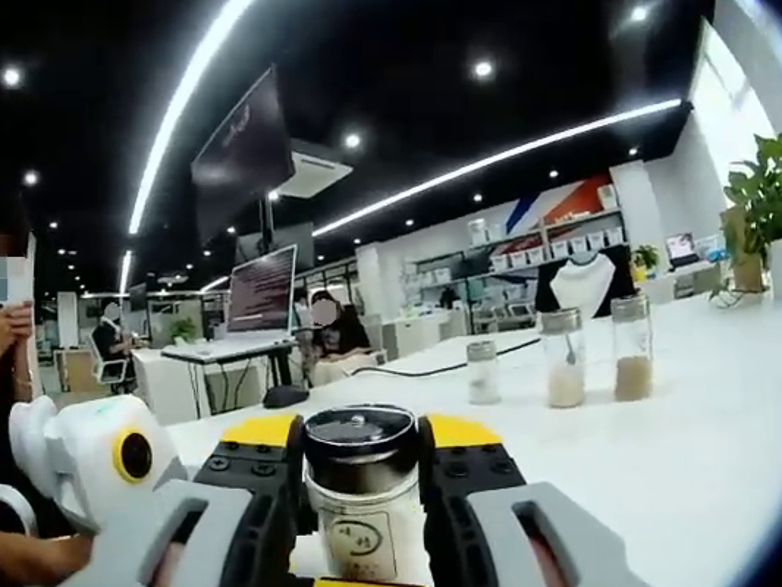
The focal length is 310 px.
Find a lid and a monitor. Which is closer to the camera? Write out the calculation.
Lid: at (561, 322), depth ≈ 31.0 cm
Monitor: at (261, 283), depth ≈ 85.3 cm
Depths: 31.0 < 85.3
Closer to the camera: lid
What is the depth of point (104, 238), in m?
4.09
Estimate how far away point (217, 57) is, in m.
1.76
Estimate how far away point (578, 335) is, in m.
0.30
